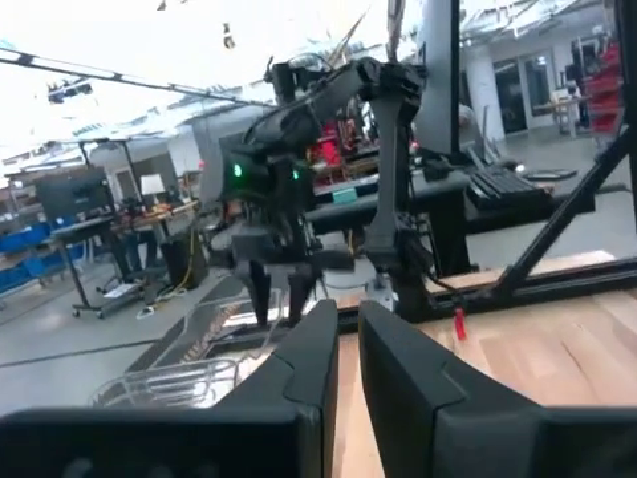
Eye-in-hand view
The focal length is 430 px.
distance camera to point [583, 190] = 0.61 m
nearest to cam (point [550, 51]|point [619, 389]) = point [619, 389]
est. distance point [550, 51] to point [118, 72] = 4.40 m
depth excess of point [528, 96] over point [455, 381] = 4.40 m
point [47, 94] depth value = 4.88 m
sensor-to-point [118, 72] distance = 4.37 m
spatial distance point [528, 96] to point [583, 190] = 4.47 m
